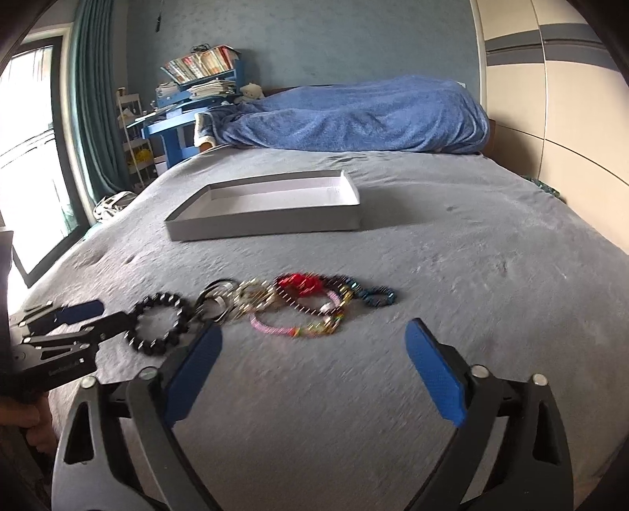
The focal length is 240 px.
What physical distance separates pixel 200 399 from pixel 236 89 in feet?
6.118

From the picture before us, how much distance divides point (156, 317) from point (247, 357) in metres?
0.120

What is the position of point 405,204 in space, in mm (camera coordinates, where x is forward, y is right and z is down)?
(396, 164, -94)

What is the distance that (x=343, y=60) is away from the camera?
52.48 inches

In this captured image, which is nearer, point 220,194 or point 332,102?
point 220,194

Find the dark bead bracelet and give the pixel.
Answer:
(159, 326)

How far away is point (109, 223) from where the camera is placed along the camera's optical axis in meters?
0.429

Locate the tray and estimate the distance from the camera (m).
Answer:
(189, 230), 0.325 m

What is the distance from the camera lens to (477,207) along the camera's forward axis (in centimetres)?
38.0

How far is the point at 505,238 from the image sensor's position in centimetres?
28.4

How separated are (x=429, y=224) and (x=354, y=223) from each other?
0.393 feet

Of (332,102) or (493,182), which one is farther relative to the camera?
(332,102)

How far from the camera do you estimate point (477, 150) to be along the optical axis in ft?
2.668

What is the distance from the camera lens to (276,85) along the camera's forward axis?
149.3 centimetres

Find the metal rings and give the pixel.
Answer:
[218,301]

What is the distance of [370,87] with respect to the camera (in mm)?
1029

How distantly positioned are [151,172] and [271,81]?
135.6 cm

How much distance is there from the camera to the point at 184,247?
1.073 feet

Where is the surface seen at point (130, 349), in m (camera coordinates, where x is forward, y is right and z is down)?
(0.172, -0.174, 0.087)

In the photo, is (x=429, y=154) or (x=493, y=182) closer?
(x=493, y=182)

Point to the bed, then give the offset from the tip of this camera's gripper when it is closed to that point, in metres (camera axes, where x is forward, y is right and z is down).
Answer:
[491,275], offset (0.094, 0.207, -0.016)
